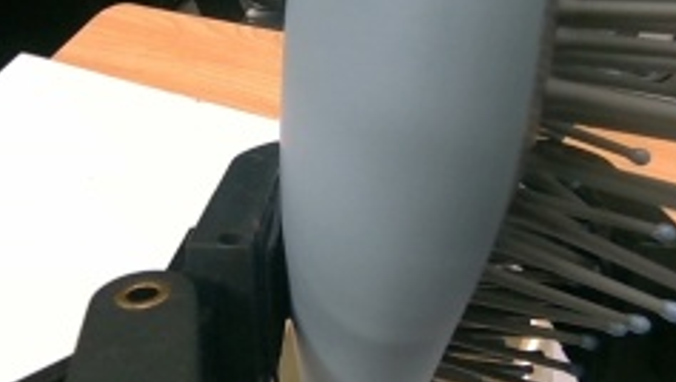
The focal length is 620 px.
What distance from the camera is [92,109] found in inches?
18.13

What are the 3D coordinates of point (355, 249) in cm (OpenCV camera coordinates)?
(0.2, 0.6, 6.4)

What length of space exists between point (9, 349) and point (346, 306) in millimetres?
338

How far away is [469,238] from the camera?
0.062 m

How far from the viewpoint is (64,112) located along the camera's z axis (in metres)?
0.466

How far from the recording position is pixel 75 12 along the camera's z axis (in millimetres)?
1356

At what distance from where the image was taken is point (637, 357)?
0.079 meters

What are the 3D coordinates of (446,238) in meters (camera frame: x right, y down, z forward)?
(0.011, 0.005, 0.061)

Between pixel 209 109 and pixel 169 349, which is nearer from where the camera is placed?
pixel 169 349

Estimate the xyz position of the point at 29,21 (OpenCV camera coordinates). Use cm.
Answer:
(-61.8, -34.2, 126.1)

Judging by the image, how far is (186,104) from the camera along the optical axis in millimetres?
441

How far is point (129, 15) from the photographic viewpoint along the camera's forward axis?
0.567m

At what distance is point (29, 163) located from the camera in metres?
0.438

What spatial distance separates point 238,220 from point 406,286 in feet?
0.094

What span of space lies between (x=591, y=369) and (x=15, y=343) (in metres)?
0.344

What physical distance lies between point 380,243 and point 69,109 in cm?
45.7

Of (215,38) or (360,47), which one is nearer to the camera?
(360,47)

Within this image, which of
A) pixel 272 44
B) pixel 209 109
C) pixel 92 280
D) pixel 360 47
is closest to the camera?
pixel 360 47

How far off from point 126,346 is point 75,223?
35.7cm

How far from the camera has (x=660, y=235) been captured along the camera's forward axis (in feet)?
0.243

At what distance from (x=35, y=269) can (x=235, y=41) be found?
23.4 centimetres

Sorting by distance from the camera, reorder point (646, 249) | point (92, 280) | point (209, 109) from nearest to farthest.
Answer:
point (646, 249)
point (92, 280)
point (209, 109)

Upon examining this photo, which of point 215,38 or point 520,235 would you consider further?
point 215,38
